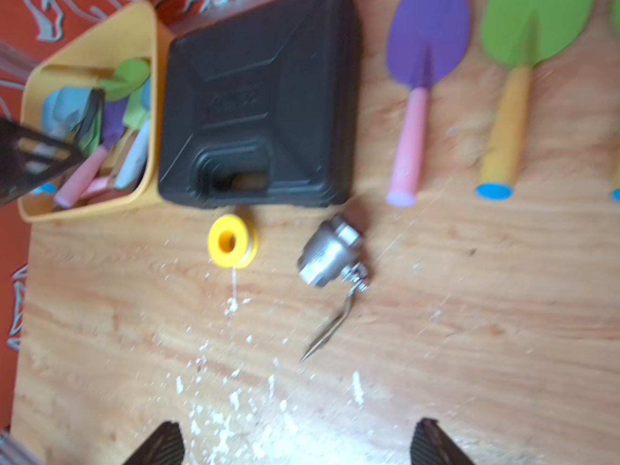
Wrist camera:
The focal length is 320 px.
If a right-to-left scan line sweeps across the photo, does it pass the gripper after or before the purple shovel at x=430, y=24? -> After
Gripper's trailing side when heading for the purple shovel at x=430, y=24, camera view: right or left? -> Left
